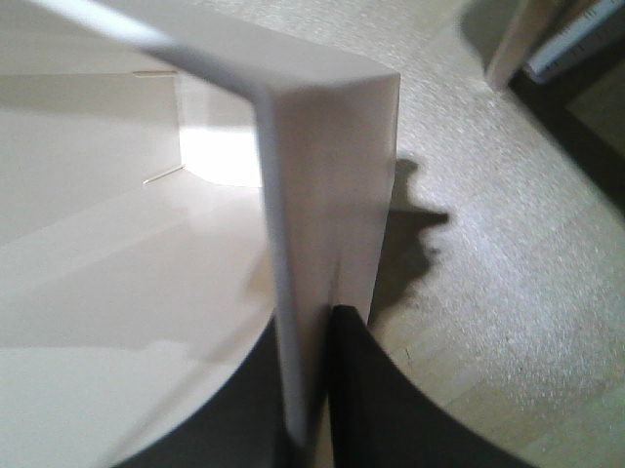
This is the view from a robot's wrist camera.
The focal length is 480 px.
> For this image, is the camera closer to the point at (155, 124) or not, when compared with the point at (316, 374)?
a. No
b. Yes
a
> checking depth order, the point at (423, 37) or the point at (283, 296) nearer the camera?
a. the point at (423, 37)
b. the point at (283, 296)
b
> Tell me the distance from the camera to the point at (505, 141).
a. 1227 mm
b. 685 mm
b
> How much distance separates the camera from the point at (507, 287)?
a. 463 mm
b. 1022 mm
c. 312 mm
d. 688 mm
d
